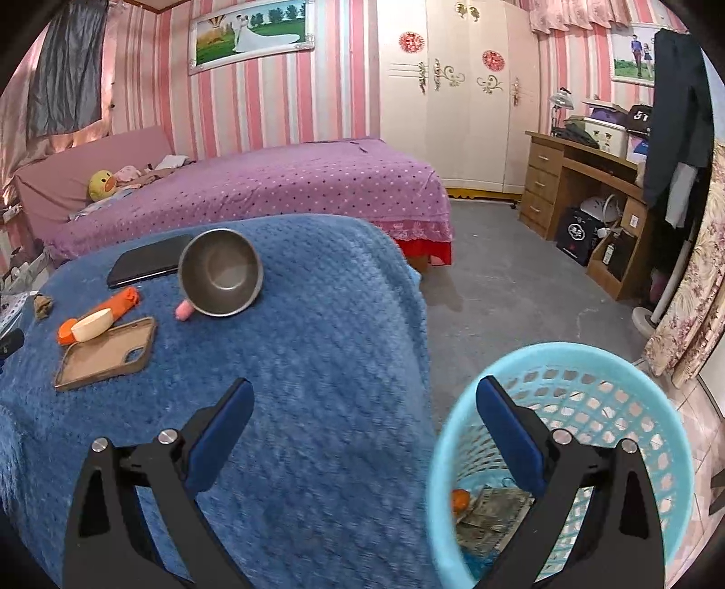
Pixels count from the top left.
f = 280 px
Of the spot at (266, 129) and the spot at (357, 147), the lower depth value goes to the spot at (357, 147).
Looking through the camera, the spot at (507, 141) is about seven feet away.
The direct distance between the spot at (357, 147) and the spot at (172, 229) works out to four feet.
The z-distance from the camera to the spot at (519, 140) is seven feet.
